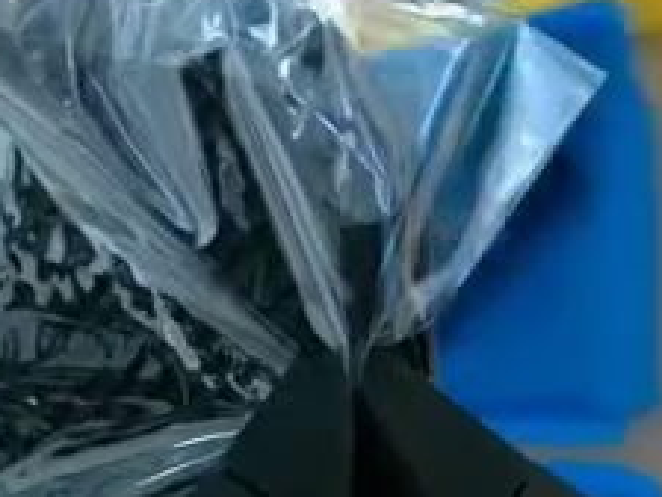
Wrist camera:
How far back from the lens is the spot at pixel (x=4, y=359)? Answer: 121 millimeters
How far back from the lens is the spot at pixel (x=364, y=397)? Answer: 94 millimeters
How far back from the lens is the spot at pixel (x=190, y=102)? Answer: 118 millimeters
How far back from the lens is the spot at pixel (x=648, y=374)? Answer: 280 millimeters
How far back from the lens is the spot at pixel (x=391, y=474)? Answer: 83 millimeters
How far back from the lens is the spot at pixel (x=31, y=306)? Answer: 121 millimeters
